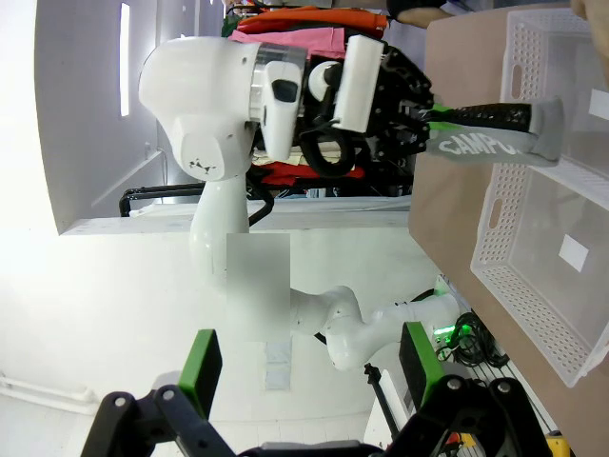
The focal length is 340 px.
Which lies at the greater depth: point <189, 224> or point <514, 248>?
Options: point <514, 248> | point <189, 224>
point <189, 224>
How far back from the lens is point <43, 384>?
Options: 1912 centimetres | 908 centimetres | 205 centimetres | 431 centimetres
205 centimetres
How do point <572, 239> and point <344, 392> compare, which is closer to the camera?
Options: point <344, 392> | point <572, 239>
point <572, 239>
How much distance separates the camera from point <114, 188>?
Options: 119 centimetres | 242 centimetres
242 centimetres
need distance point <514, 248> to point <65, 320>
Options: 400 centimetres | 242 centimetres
242 centimetres
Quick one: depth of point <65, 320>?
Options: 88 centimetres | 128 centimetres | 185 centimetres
185 centimetres
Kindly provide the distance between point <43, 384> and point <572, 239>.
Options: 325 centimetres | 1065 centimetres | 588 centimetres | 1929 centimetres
325 centimetres
